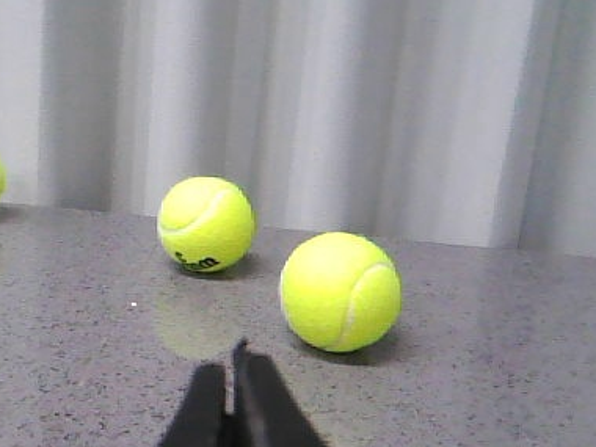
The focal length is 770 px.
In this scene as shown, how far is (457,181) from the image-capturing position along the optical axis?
2.271ft

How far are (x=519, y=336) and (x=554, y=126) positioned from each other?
26.7 centimetres

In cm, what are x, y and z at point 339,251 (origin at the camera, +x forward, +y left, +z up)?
(42.3, -2.2, -1.5)

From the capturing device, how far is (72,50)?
0.629 meters

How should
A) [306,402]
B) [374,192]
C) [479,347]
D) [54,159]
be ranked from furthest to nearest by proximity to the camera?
[374,192] > [54,159] > [479,347] > [306,402]

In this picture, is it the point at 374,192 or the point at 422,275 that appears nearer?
the point at 422,275

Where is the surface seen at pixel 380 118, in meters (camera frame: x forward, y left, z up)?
(0.684, -0.071, 0.092)

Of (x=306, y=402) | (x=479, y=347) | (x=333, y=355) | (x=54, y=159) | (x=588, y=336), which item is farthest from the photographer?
(x=54, y=159)

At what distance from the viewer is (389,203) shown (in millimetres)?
714

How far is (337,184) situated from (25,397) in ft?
1.248

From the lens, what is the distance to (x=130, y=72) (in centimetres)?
65.6

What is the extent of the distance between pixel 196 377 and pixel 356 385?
305 millimetres

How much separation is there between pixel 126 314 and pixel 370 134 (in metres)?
0.312

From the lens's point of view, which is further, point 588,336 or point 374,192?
point 374,192

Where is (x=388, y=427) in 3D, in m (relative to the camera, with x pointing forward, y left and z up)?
(0.366, -0.041, -0.094)

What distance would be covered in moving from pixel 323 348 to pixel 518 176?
13.20 inches

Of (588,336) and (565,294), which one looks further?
(565,294)

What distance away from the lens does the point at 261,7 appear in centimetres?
64.6

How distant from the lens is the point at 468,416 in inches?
15.22

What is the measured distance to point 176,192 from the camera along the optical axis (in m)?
0.522

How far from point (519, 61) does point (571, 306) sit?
0.210 meters

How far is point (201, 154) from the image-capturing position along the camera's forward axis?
661 millimetres

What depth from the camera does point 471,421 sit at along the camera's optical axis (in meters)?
0.382
